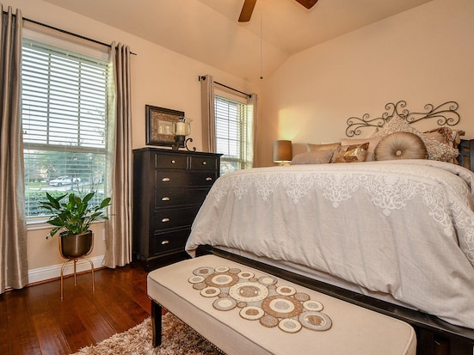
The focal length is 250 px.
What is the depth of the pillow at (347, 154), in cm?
254.5
